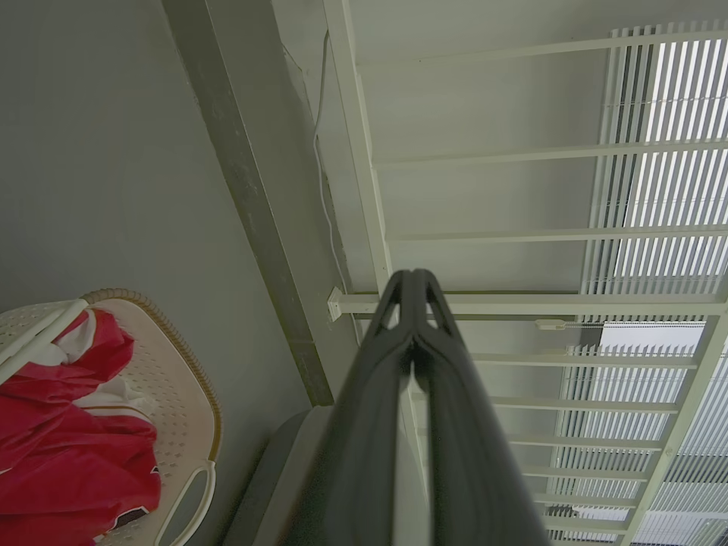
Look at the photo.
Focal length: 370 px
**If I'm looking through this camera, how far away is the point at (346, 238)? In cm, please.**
I'd say 114.2 centimetres.

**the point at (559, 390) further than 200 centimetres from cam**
no

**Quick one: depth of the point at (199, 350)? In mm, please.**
652 millimetres, roughly.

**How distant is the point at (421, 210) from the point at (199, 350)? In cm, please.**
About 68.0 centimetres apart.

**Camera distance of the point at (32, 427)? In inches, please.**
13.9 inches, roughly.

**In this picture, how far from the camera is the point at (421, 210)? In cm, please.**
Depth: 106.5 centimetres.

